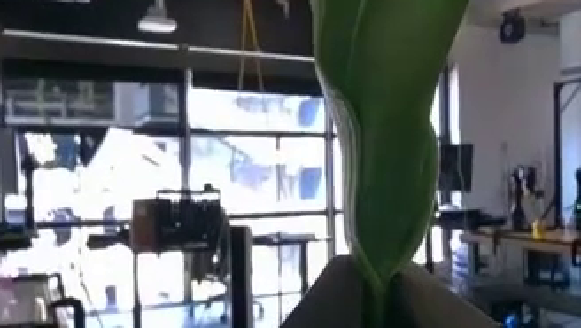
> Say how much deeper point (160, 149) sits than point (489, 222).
77 cm
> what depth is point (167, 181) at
447 cm
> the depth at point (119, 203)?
431 cm
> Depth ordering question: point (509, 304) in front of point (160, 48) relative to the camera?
yes
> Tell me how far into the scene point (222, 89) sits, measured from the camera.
479 cm
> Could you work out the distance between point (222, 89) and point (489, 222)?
237 cm
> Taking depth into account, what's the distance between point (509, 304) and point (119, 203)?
280 cm
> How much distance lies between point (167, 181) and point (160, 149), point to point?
26 cm
